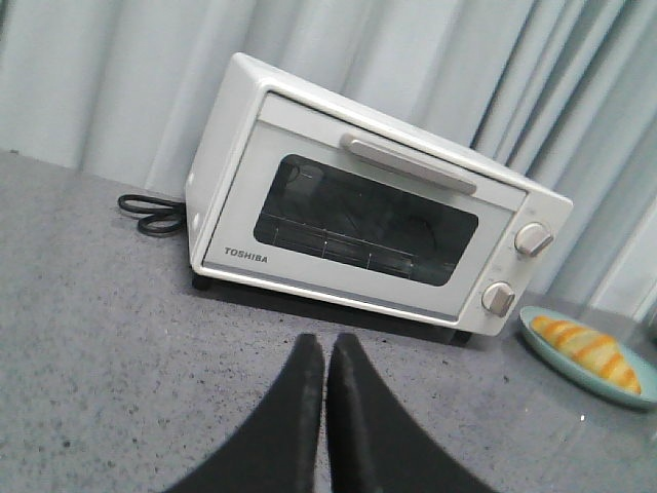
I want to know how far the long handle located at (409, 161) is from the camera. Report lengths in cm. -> Approx. 44.4 cm
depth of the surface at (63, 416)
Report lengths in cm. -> Approx. 29.2 cm
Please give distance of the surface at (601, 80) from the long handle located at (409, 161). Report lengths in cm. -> Approx. 54.2 cm
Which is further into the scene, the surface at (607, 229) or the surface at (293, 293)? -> The surface at (607, 229)
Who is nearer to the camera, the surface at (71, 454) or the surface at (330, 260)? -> The surface at (71, 454)
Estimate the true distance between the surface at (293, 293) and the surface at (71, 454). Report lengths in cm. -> Approx. 23.8 cm
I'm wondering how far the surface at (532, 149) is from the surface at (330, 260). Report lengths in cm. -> Approx. 51.0 cm
